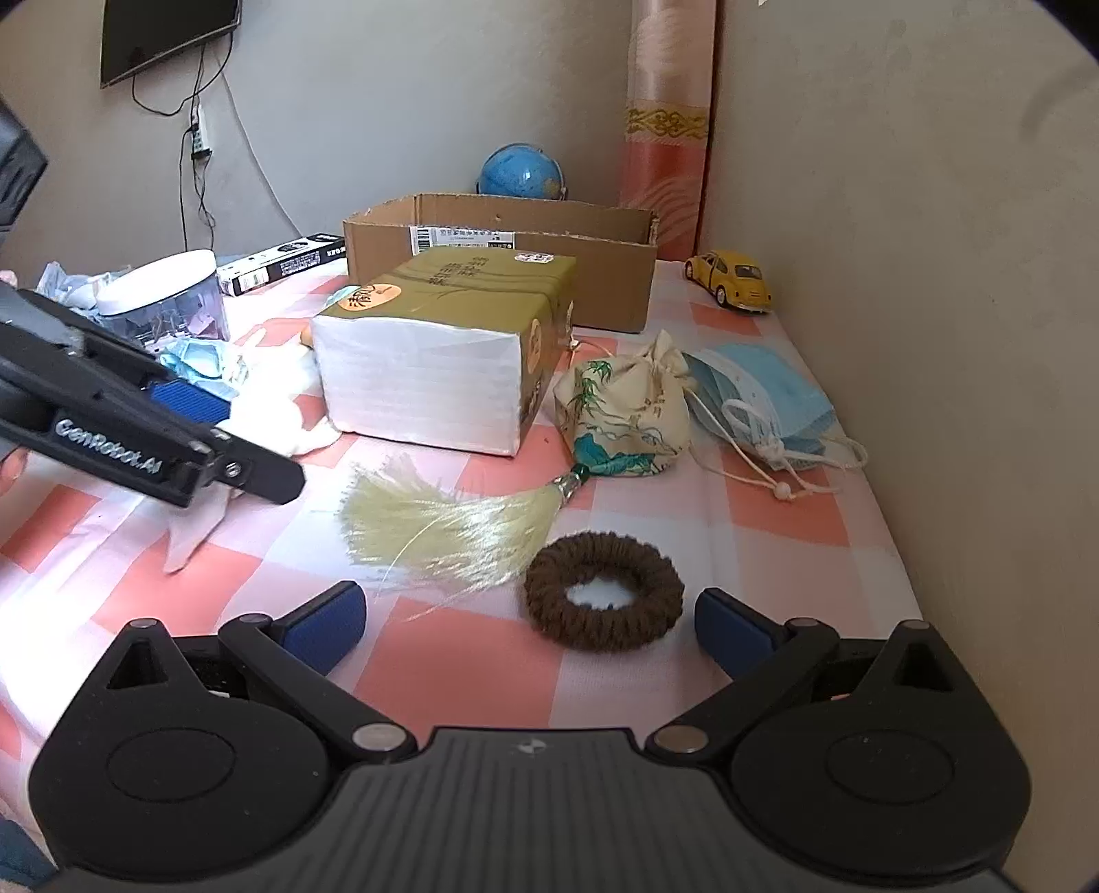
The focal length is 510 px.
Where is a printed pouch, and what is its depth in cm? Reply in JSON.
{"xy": [624, 413], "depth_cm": 20.4}
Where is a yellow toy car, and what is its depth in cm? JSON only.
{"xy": [731, 279], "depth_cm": 39.8}
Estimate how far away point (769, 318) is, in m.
0.401
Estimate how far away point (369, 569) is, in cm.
16.8
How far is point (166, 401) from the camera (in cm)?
18.7
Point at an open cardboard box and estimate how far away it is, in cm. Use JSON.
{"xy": [604, 289], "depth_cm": 32.3}
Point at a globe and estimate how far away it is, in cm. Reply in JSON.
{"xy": [522, 172], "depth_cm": 100.3}
